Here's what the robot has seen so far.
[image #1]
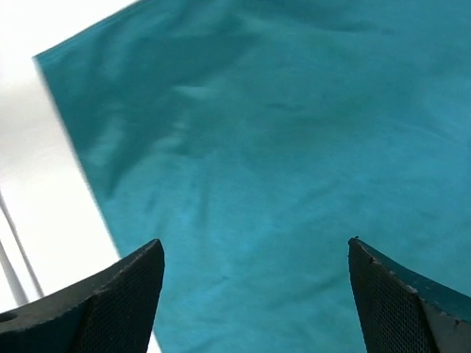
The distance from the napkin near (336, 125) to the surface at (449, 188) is 0.089 m.
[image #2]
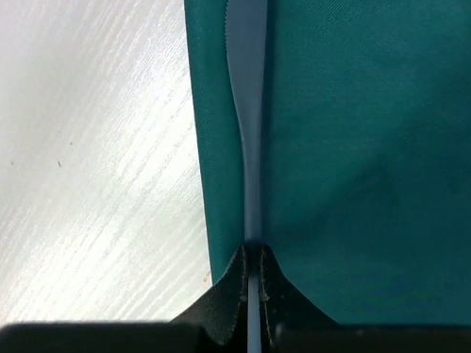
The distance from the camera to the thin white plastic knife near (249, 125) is 0.139 m.
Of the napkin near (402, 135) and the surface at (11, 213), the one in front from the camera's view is the napkin near (402, 135).
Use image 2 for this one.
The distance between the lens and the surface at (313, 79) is 0.131 m.
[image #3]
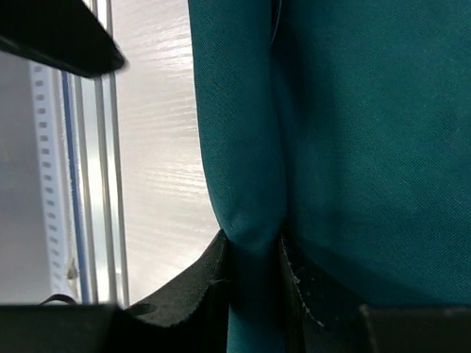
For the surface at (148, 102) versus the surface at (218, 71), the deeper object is the surface at (148, 102).
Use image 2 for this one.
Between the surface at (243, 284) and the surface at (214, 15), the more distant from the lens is the surface at (214, 15).
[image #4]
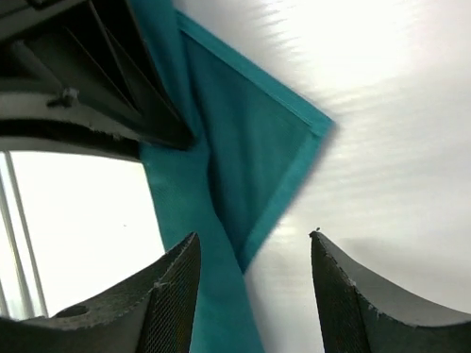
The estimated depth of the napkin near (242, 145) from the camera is 0.196 m.
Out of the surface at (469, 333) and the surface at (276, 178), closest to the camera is the surface at (469, 333).
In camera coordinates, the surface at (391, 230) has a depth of 0.170 m.
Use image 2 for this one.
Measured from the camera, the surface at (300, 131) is 0.137 m away.
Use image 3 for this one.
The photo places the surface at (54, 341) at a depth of 0.031 m.
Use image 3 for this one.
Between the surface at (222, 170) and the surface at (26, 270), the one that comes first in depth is the surface at (222, 170).
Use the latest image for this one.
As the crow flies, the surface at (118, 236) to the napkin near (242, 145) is 0.107 m.
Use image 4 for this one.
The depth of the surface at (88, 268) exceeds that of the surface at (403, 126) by 0.096 m.
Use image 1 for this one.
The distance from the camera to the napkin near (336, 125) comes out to 0.259 m.
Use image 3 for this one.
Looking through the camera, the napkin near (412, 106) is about 0.109 m away.
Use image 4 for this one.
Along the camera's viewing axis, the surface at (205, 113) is 0.203 m out.
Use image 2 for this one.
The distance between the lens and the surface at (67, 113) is 0.165 m.
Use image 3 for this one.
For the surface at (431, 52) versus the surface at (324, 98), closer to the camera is the surface at (431, 52).
